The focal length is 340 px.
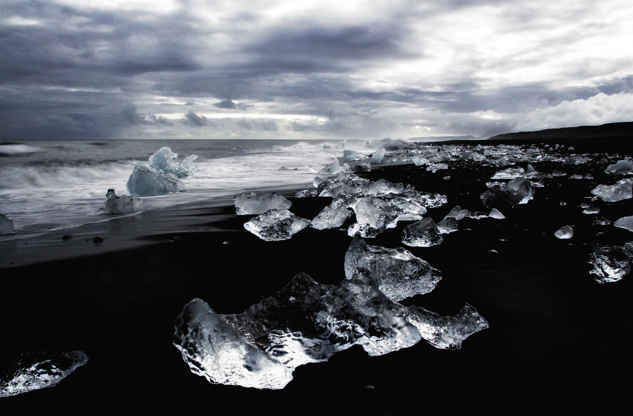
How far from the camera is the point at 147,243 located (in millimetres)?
2617

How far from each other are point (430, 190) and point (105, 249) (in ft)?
13.1

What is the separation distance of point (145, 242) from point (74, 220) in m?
1.67

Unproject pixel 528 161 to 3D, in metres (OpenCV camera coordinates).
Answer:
(5.47, -1.21, 8.91)

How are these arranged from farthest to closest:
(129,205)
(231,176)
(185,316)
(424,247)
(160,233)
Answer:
1. (231,176)
2. (129,205)
3. (160,233)
4. (424,247)
5. (185,316)

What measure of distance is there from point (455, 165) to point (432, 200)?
20.3ft

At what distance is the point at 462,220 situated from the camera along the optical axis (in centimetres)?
295

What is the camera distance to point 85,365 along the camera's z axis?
114 centimetres

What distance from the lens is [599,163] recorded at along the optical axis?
25.3ft

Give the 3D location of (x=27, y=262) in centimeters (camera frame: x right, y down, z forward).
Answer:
(-189, 36, 226)

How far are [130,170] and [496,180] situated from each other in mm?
10150

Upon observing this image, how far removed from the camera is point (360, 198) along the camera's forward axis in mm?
2998

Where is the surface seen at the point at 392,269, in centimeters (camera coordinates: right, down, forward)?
(35, 28, 158)

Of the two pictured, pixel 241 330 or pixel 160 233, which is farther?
pixel 160 233

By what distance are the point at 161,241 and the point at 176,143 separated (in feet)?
144

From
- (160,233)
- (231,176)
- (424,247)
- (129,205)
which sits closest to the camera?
(424,247)

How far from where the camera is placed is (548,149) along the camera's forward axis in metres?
14.0

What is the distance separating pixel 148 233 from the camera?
2979 mm

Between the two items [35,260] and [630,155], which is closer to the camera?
[35,260]

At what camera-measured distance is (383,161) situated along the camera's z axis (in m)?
12.6

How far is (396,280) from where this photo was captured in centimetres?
157

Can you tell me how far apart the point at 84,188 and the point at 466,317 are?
7663mm

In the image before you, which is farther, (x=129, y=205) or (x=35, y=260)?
(x=129, y=205)
